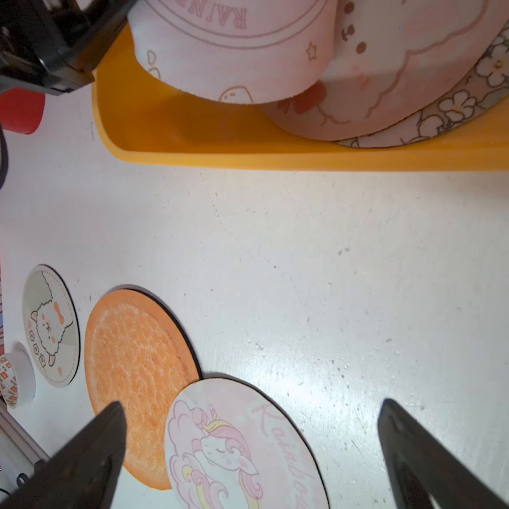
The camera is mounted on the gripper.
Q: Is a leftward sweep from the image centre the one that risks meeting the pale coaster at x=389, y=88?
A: no
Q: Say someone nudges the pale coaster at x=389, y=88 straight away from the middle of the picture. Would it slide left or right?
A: right
